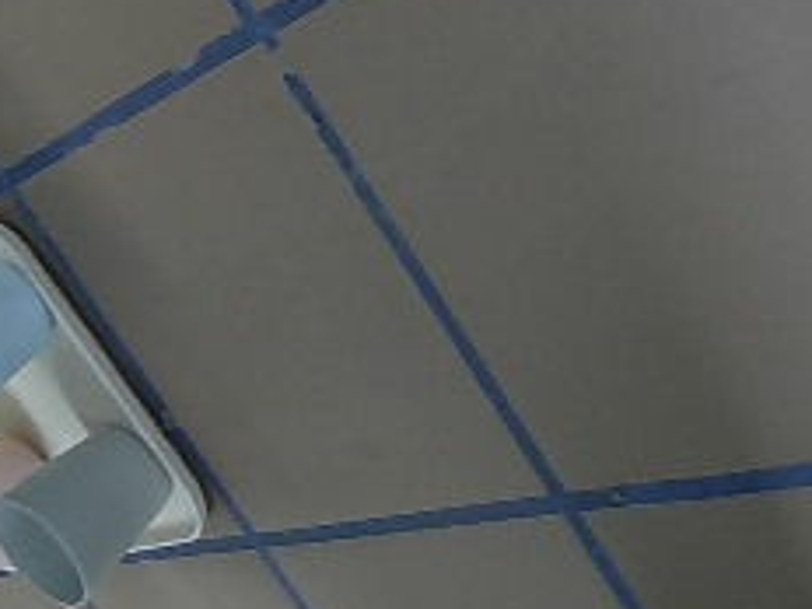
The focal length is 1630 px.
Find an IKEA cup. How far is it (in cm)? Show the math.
Pixel: (78, 512)
Endpoints: (20, 573), (146, 446)
Apparent size = sqrt((146 - 20)^2 + (573 - 446)^2) = 179 px
Real size: about 10.5 cm
Distance = focal length * real size / apparent size = 1630 * 10.5 / 179 = 95.6 cm
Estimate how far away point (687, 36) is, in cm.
51.4
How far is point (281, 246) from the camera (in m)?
0.722
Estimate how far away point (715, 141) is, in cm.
53.2
